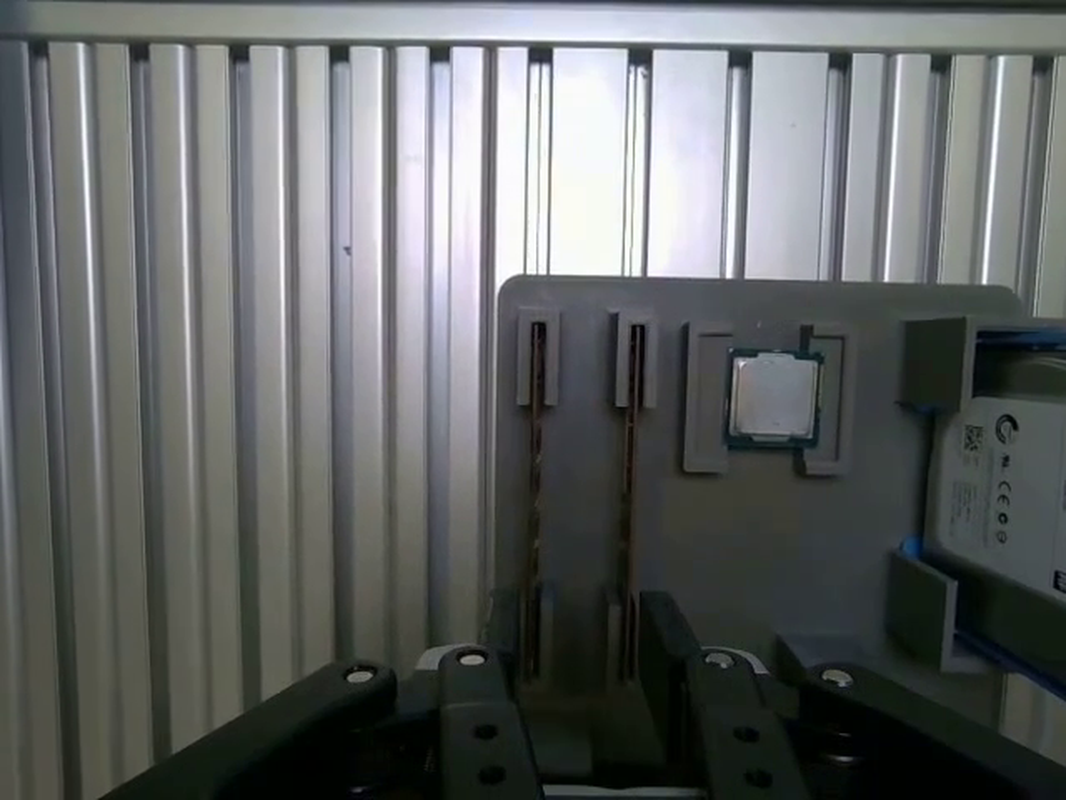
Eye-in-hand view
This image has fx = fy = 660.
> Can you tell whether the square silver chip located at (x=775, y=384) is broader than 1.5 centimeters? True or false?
true
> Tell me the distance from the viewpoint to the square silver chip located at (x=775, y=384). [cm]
24.7 centimeters
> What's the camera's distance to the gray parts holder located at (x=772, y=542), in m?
0.264 meters
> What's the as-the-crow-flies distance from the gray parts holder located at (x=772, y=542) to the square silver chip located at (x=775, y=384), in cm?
6.5 centimeters
